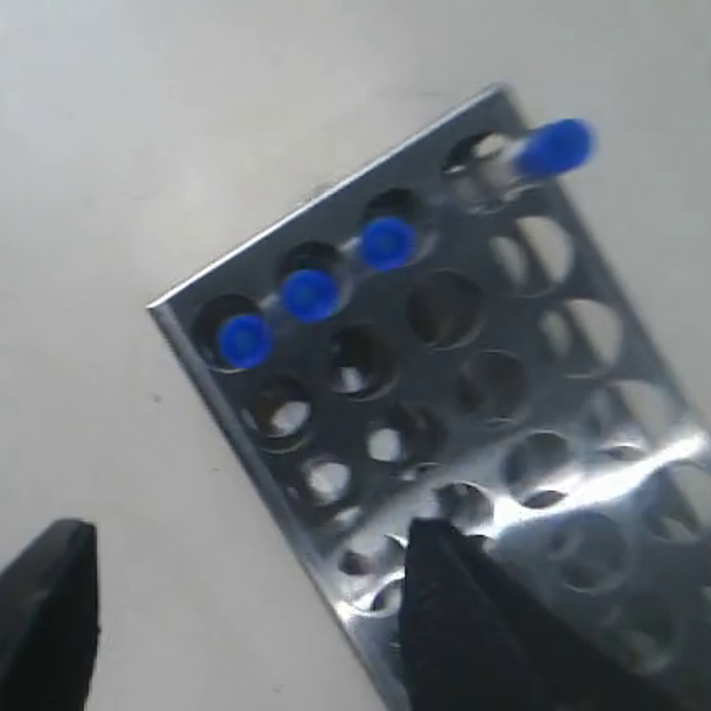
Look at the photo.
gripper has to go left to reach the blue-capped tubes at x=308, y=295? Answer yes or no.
No
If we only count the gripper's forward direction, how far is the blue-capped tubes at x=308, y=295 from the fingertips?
Around 3.0 inches
